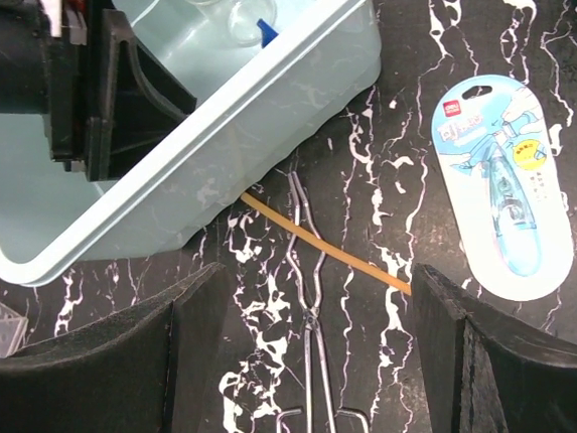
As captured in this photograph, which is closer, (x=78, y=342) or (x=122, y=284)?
(x=78, y=342)

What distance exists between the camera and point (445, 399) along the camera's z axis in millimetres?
101

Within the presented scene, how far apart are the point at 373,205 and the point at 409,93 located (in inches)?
3.71

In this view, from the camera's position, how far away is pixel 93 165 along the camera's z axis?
26.5cm

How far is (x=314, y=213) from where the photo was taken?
35.8 centimetres

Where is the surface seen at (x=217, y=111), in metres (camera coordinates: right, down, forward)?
(-0.036, -0.054, 0.232)

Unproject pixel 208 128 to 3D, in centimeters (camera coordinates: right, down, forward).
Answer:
(-4.1, -4.6, 23.6)

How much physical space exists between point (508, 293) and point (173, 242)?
26.1 centimetres

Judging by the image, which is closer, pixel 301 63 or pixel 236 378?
pixel 301 63

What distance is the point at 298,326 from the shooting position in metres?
0.35

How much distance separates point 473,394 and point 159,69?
0.968 ft

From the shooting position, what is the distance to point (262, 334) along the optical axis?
0.36 m

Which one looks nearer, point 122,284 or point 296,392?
point 296,392

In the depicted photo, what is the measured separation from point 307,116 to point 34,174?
203mm

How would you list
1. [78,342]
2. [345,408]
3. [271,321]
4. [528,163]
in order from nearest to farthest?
[78,342] → [528,163] → [345,408] → [271,321]

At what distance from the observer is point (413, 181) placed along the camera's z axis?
330 mm

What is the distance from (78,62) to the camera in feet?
0.75

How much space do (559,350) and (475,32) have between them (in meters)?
0.32

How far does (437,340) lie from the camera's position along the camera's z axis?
107mm

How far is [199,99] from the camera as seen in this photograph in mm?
410

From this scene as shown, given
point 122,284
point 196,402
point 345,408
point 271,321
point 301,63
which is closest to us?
point 196,402

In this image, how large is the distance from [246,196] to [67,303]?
0.709ft

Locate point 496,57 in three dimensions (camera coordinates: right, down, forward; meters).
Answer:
(0.158, -0.121, 0.315)
